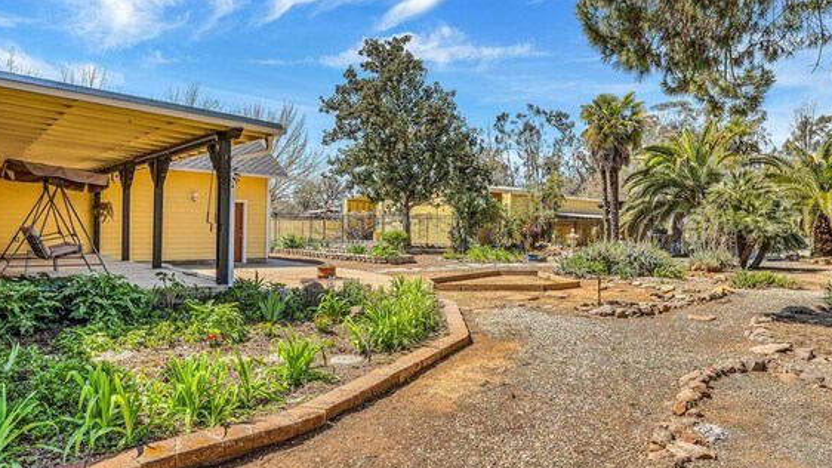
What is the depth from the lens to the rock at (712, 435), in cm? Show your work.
Edges: (695, 433), (727, 433)
Real span parallel to the image plane: about 21.0 cm
Apparent span = 727 - 695 = 32 px
Focal length: about 510 px
Depth = focal length * real span / apparent span = 510 * 21.0 / 32 = 334.7 cm
